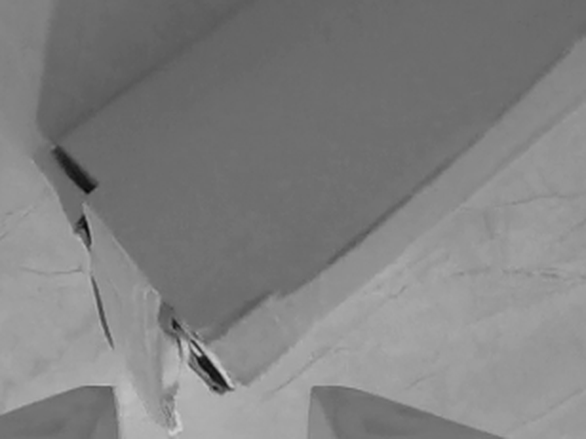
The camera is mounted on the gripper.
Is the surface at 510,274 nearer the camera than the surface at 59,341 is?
No.
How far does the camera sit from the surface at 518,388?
It's about 29.5 cm away.
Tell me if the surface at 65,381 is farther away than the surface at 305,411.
No.
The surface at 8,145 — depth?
Looks like 20.5 cm.
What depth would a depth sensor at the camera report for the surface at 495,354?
Close to 28.8 cm.
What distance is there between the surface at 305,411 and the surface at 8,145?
I get 13.3 cm.
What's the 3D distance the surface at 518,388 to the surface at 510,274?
Just about 4.5 cm.
